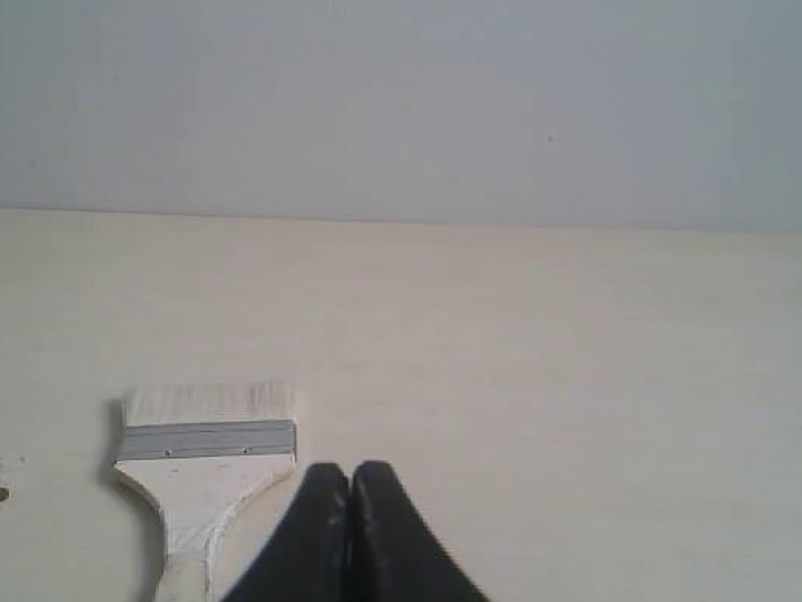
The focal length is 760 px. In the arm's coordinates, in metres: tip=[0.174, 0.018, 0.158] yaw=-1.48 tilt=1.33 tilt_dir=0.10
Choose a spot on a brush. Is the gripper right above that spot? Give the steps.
Brush: pixel (207, 466)
Going straight down, the gripper lands: below the picture
Error right in the picture ~ -0.077 m
Error up in the picture ~ 0.207 m
Picture right, in the arm's axes = (cos(yaw), sin(yaw)) = (cos(-1.48), sin(-1.48)) = (0.091, -0.996)
Picture up, in the arm's axes = (-sin(yaw), cos(yaw)) = (0.996, 0.091)
Move = error right * picture right + error up * picture up = -0.077 * (0.091, -0.996) + 0.207 * (0.996, 0.091) = (0.199, 0.096) m
Goal = tip + move = (0.174, 0.018) + (0.199, 0.096) = (0.373, 0.114) m
Distance to move = sqrt(0.199**2 + 0.096**2) = 0.221 m
Lined up (within 0.02 m)? 0.221 >= 0.02, so no
